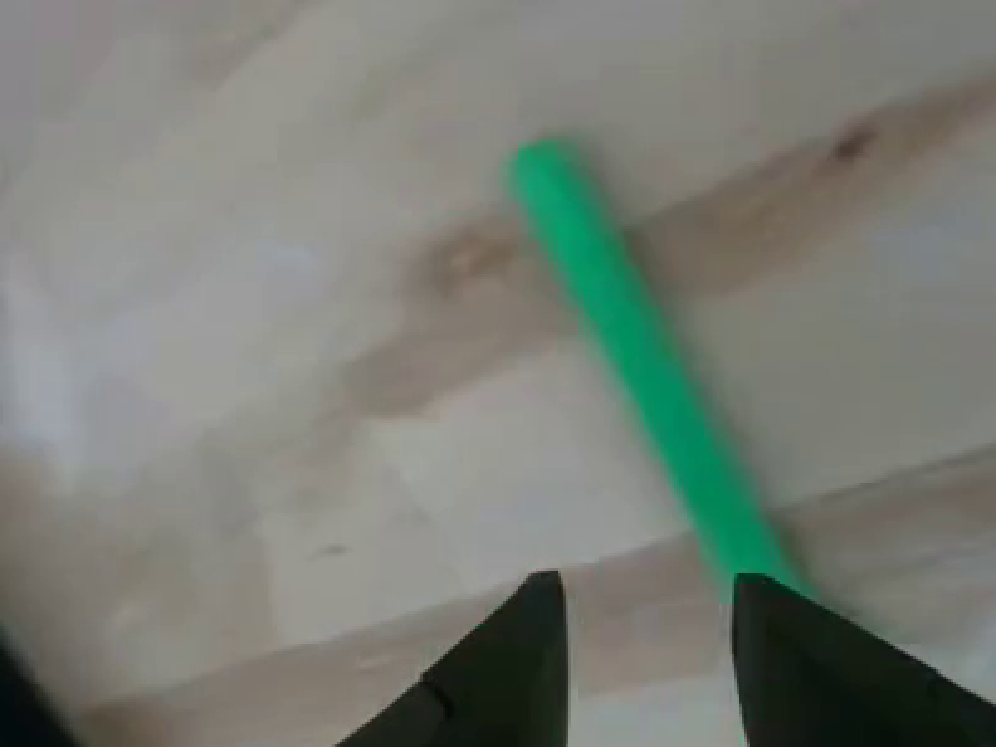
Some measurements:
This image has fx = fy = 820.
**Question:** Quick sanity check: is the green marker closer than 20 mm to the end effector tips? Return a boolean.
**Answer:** false

